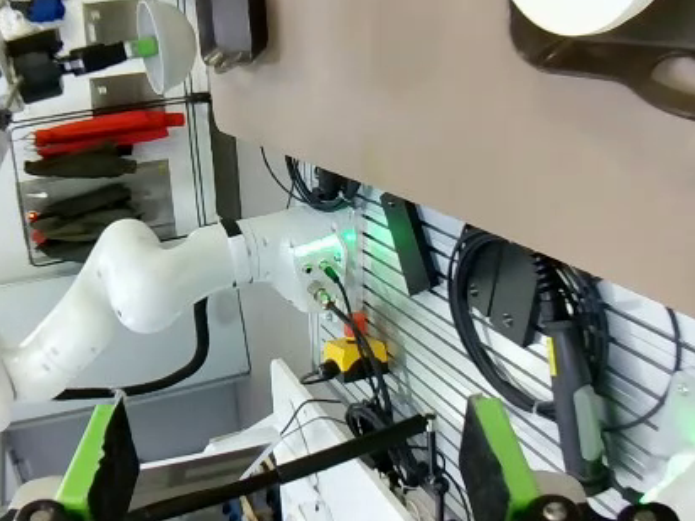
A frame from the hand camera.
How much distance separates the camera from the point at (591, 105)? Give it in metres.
0.344 meters
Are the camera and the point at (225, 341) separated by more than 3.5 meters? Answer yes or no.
Yes
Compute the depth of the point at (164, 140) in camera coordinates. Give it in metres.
4.334 meters
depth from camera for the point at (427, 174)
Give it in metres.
0.521 meters
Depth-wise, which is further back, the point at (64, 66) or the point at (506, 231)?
The point at (64, 66)
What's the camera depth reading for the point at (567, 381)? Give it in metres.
0.548 meters
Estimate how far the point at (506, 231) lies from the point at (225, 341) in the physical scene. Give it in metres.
4.635 meters
